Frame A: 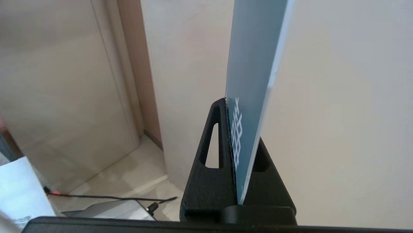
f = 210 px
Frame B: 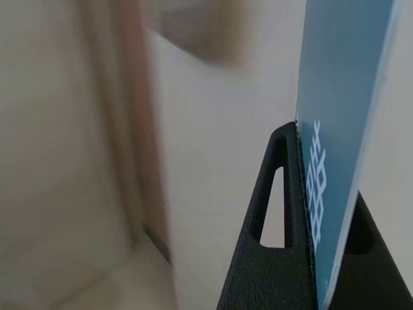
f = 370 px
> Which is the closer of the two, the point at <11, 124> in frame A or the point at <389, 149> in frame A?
The point at <389, 149> in frame A.
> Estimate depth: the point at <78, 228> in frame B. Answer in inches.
37.1 inches.
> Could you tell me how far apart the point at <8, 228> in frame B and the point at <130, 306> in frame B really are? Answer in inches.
15.1 inches.
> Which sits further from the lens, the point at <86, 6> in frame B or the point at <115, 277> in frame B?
The point at <115, 277> in frame B.
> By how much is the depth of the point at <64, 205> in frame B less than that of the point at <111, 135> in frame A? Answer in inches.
5.2 inches.
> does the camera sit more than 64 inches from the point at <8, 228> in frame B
No.
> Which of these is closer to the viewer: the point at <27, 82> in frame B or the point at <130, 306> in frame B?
The point at <27, 82> in frame B.
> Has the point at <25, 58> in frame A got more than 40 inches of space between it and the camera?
No.
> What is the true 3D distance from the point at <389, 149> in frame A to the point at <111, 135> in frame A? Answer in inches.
40.0 inches.
